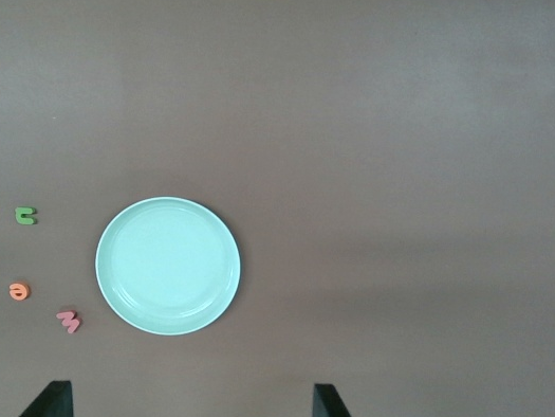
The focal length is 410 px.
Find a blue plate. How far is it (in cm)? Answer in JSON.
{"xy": [168, 255], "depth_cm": 58.1}
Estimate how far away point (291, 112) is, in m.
0.54
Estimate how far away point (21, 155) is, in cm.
55.3
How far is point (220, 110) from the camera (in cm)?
53.8
